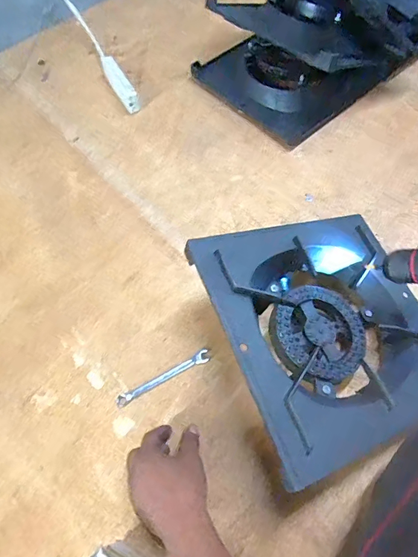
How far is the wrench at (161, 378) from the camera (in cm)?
56.8
